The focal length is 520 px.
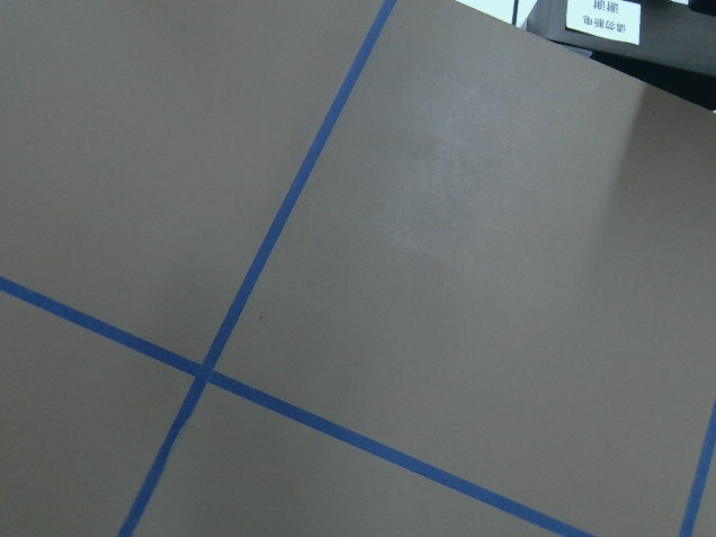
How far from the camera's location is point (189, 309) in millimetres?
415

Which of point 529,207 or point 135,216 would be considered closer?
point 135,216

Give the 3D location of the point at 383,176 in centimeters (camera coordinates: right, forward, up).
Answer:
(2.2, 45.0, 8.0)

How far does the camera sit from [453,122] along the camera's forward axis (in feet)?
1.526

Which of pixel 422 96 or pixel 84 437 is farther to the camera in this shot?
pixel 422 96

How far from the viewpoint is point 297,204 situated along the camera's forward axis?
43.9 cm

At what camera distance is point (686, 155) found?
476 mm

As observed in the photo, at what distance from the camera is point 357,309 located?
426mm

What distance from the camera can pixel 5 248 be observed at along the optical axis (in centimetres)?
41.3

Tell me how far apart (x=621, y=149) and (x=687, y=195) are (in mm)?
72

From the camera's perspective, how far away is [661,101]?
484 millimetres

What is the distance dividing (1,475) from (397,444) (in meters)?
0.294

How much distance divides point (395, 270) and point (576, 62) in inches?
10.47

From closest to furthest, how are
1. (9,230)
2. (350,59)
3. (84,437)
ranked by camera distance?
1. (84,437)
2. (9,230)
3. (350,59)

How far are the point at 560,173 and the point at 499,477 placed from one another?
264 mm

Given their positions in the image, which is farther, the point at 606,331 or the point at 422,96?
the point at 422,96

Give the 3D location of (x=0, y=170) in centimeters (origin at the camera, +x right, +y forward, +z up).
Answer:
(-29.2, 42.5, 8.0)

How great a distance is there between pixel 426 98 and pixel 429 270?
0.158 meters

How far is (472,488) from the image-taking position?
0.405 m

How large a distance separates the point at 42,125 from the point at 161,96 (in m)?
0.100

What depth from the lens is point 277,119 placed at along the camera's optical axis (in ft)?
1.483

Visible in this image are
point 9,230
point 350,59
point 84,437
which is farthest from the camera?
point 350,59

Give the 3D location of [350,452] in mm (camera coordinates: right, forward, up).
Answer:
(-6, 404, -142)
